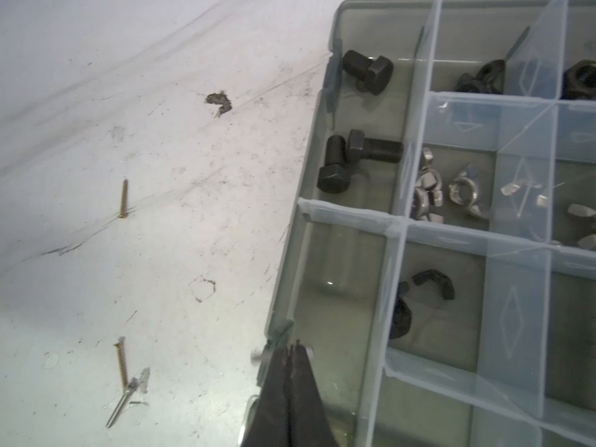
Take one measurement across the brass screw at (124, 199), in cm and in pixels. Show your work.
Real size ≈ 3.7 cm
Endpoints: (123, 218), (127, 179)
Size in pixels = √((127 - 123)² + (218 - 179)²) = 39 px
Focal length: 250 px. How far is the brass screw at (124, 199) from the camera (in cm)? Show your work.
Distance from the camera = focal length × real size / size in pixels = 250 × 3.7 / 39 = 23.7 cm
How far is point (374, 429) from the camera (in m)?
0.164
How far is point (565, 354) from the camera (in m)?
0.152
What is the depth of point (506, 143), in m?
0.169
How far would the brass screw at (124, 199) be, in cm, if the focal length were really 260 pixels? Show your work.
Distance from the camera = focal length × real size / size in pixels = 260 × 3.7 / 39 = 24.7 cm
